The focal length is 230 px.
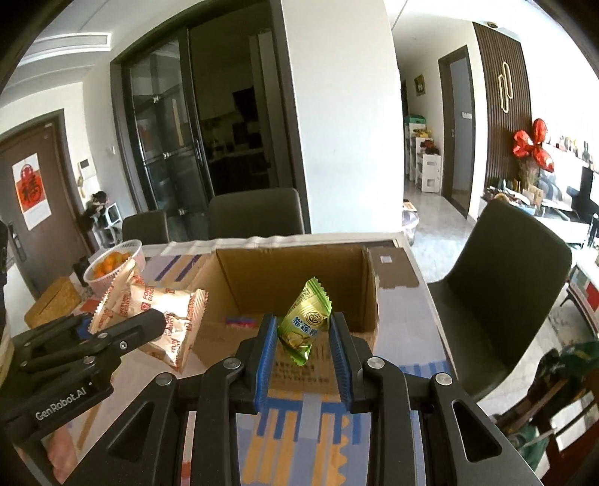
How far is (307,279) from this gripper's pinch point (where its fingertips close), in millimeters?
215

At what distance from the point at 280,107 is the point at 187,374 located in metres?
1.46

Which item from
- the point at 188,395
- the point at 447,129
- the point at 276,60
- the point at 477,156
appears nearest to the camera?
the point at 188,395

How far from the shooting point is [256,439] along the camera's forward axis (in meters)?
0.23

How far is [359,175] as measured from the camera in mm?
1267

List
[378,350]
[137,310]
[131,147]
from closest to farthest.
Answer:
[137,310], [378,350], [131,147]

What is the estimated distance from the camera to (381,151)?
1168mm

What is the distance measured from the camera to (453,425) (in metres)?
0.04

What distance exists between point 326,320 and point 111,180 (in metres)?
2.41

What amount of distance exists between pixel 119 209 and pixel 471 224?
371.9 centimetres

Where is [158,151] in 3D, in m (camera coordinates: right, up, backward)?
(-1.184, 0.868, -1.471)

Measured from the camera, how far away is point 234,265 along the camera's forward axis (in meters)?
0.35

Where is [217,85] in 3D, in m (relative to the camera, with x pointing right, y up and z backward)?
(-0.670, 1.357, -1.347)

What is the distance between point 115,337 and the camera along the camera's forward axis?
87 mm

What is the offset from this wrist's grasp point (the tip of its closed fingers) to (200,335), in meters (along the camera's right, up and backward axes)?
(-0.117, -0.051, -0.103)

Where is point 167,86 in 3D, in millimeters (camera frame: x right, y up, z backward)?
(-1017, 1284, -1149)

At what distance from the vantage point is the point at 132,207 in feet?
5.46

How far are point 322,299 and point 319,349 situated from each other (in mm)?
108

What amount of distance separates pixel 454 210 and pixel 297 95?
8.072ft

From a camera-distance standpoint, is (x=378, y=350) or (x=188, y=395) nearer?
(x=188, y=395)

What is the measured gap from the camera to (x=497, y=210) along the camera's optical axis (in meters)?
0.50

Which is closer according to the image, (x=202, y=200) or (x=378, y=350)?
(x=378, y=350)

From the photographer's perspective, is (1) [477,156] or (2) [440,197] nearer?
(1) [477,156]

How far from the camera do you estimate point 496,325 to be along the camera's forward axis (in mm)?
458

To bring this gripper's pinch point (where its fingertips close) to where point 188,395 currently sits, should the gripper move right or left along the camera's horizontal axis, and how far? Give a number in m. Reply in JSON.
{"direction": "left", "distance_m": 0.040}

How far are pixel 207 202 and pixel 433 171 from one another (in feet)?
10.02

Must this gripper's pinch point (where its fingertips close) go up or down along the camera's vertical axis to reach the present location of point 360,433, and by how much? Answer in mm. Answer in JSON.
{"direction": "down", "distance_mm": 184}
